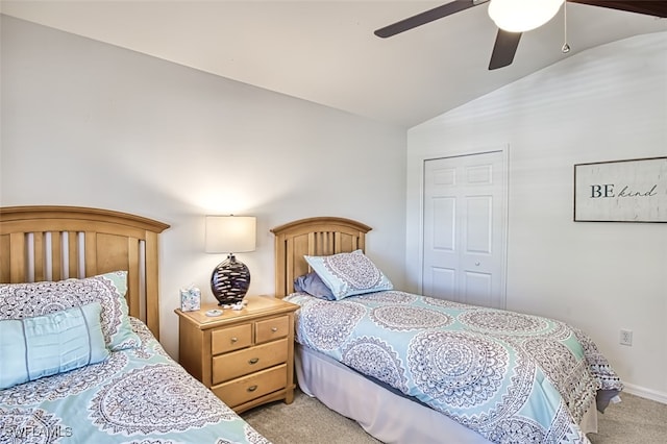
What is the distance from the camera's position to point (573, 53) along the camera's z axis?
3.09 meters

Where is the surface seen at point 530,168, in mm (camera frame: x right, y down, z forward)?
(1814, -493, 3377)

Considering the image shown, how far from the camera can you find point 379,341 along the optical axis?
2.21 metres

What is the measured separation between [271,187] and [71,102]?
143 cm

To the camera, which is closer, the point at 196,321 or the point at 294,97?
the point at 196,321

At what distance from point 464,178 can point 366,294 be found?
1.71 meters

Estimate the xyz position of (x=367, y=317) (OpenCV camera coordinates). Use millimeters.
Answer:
(223, 628, 2420)

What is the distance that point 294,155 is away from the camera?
3.22 m

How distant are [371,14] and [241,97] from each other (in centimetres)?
117

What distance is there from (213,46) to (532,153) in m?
2.83

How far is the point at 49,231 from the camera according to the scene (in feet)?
6.68

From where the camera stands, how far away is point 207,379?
2246mm

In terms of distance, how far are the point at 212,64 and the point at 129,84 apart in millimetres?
555

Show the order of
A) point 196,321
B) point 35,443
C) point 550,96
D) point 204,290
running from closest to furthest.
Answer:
point 35,443 → point 196,321 → point 204,290 → point 550,96

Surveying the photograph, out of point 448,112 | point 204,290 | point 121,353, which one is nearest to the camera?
point 121,353

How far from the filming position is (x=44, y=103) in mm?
2037

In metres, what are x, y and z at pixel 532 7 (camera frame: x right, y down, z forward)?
(0.81, -0.88, 1.51)

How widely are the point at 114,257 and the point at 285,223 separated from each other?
1312 mm

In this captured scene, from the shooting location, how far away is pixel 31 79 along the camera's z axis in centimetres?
200

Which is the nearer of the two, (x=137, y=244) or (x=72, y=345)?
(x=72, y=345)

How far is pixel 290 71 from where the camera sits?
9.09 feet

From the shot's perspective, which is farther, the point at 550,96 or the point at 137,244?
the point at 550,96

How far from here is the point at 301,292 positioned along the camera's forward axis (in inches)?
122
